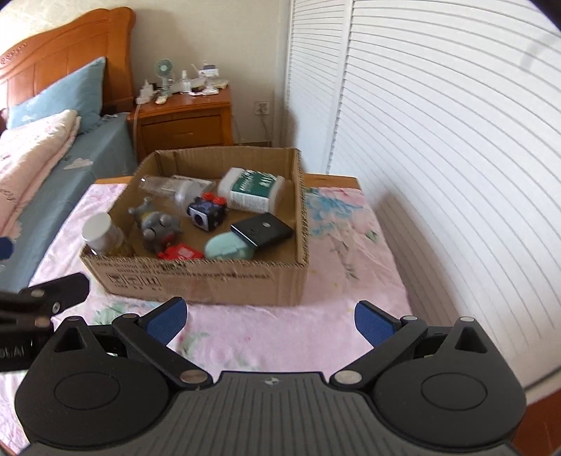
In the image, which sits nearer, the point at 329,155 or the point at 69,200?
the point at 69,200

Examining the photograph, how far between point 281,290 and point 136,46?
148.6 centimetres

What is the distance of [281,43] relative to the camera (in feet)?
3.724

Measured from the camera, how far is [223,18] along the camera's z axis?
3.244ft

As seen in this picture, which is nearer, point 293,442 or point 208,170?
point 293,442

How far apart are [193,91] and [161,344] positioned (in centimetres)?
136.5

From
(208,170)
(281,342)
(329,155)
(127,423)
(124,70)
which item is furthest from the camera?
(124,70)

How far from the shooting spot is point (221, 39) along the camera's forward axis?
107.7cm

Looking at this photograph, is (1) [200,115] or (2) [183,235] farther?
(1) [200,115]

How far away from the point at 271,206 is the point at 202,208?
9.2 centimetres

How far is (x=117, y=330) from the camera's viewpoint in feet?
0.239

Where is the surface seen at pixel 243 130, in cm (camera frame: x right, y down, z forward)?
(-17.6, -68.1, 151.8)

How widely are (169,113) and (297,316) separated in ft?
3.477

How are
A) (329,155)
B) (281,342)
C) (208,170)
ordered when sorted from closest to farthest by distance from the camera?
(281,342)
(208,170)
(329,155)

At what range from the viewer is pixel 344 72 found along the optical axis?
607 mm

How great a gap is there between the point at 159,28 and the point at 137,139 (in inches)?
25.56

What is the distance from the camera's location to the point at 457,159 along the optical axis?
319 mm

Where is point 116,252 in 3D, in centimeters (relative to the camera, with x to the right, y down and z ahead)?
(-16.9, 1.3, 25.1)

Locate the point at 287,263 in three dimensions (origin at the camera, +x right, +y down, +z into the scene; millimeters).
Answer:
(15, 21, 237)

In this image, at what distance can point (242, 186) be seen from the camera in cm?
35.6

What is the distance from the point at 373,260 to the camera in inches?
13.41

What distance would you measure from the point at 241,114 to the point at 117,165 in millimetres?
833

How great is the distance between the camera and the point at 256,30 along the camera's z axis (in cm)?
107.6
